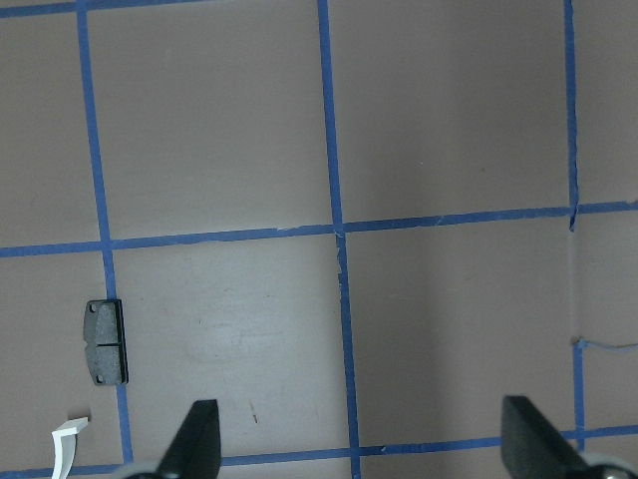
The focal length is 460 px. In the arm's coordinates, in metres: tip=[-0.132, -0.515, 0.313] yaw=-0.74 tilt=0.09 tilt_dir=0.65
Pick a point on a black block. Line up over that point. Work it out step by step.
Black block: at (104, 342)
Spot straight below the gripper: (331, 288)
Error right in the picture ~ -0.234 m
Error up in the picture ~ -0.049 m
Picture right, in the arm's axes = (cos(yaw), sin(yaw)) = (cos(-0.74), sin(-0.74)) = (0.738, -0.674)
Picture up, in the arm's axes = (-sin(yaw), cos(yaw)) = (0.674, 0.738)
Move = error right * picture right + error up * picture up = -0.234 * (0.738, -0.674) + (-0.049) * (0.674, 0.738) = (-0.206, 0.122) m
New position = tip + move = (-0.132, -0.515) + (-0.206, 0.122) = (-0.338, -0.393) m
Distance to move = sqrt((-0.206)**2 + 0.122**2) = 0.239 m
Lined up before the move (within 0.02 m)? 0.239 >= 0.02, so no
